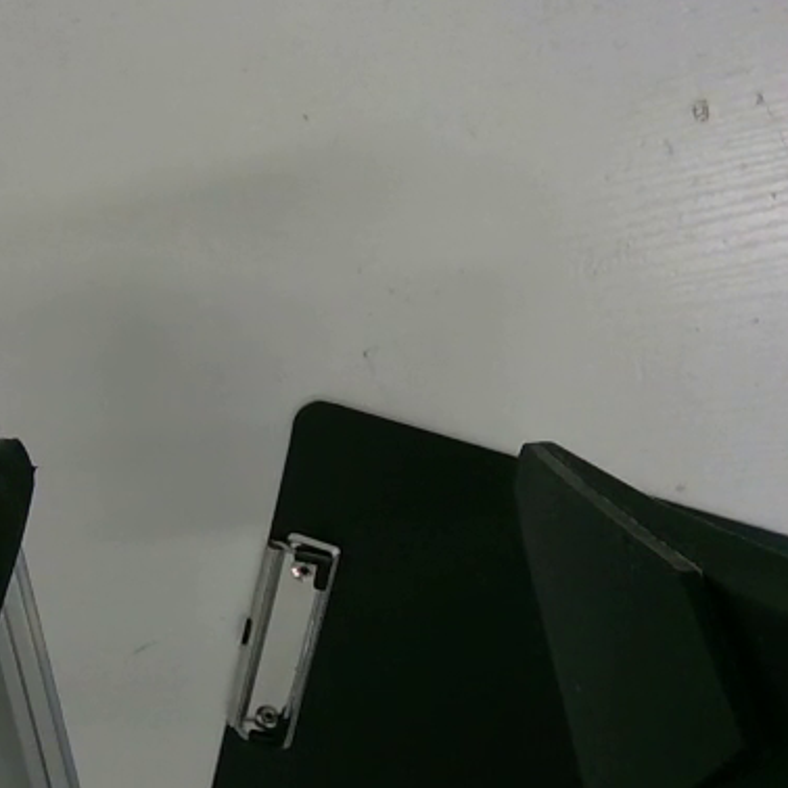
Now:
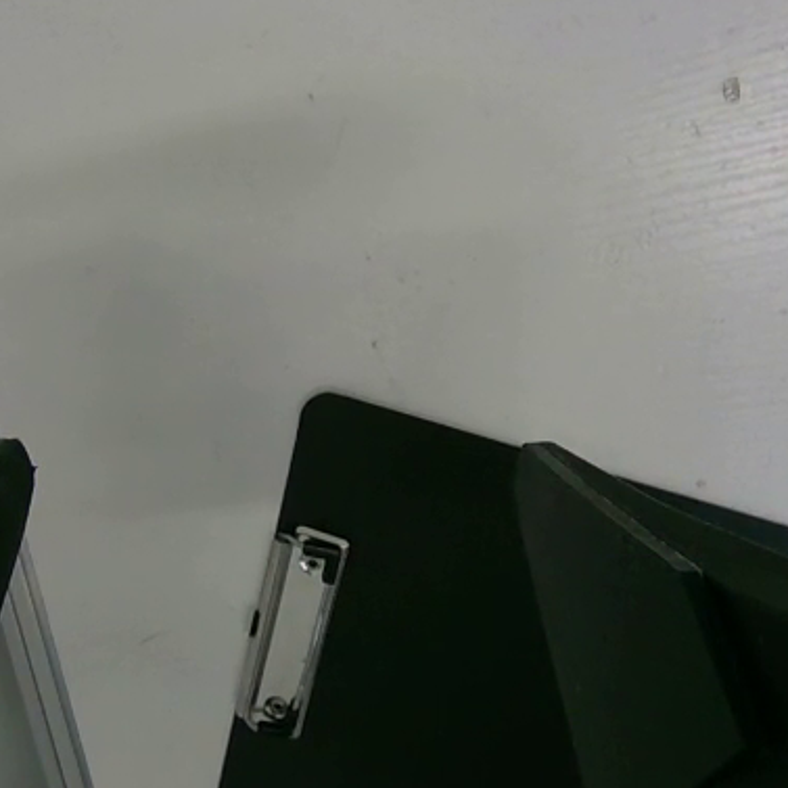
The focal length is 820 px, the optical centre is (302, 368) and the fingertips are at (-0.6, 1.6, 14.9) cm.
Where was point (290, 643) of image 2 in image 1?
[282, 651]
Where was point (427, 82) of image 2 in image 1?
[416, 107]
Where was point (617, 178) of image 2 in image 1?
[596, 194]
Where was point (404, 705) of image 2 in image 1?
[394, 712]
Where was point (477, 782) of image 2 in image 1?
out of view
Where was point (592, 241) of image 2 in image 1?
[573, 254]
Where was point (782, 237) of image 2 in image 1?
[752, 249]
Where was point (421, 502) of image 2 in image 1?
[411, 508]
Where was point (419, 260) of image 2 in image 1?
[408, 273]
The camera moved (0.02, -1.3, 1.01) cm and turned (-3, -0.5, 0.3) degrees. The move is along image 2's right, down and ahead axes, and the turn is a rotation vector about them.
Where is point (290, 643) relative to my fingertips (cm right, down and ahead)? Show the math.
In image 1: (282, 651)
Lens distortion: small
With the camera's turn undone = (282, 651) rotated by (3, 0.5, -0.3) degrees = (291, 604)
Disparity in y = 604 - 643 = -39 px
Pixels from centre = 604 - 368 = 236 px
Depth = (focal length * move down - pixels from centre * move ahead) / disparity = (820 * (-1.3) - 236 * 1.01) / (-39) = (-1066 - 238.36) / (-39) = -1304.36 / (-39) = 33.4 cm
Right of the camera = (x - centre x) * depth / focal length = (290 - 302) * 33.4 / 820 = -0.5 cm
Down from the camera = (y - centre y) * depth / focal length = (643 - 368) * 33.4 / 820 = 11.2 cm
From the fingertips = (right, down, depth) - fingertips = (-0.5, 11.2, 33.4) - (-0.6, 1.6, 14.9) = (0.1, 9.6, 18.5) cm
If I closed now, would that point be between the fingertips? no
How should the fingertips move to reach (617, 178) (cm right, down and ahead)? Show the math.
In image 1: (596, 194)
Lens distortion: small
With the camera's turn undone = (596, 194) rotated by (3, 0.5, -0.3) degrees = (607, 146)
Disparity in y = 146 - 178 = -32 px
Pixels from centre = 146 - 368 = -222 px
Depth = (focal length * move down - pixels from centre * move ahead) / disparity = (820 * (-1.3) - (-222) * 1.01) / (-32) = (-1066 - (-224.22)) / (-32) = -841.78 / (-32) = 26.3 cm
Right of the camera = (x - centre x) * depth / focal length = (617 - 302) * 26.3 / 820 = 10.1 cm
Down from the camera = (y - centre y) * depth / focal length = (178 - 368) * 26.3 / 820 = -6.1 cm
From the fingertips = (right, down, depth) - fingertips = (10.1, -6.1, 26.3) - (-0.6, 1.6, 14.9) = (10.7, -7.7, 11.4) cm
If I closed now, would that point be between the fingertips? no
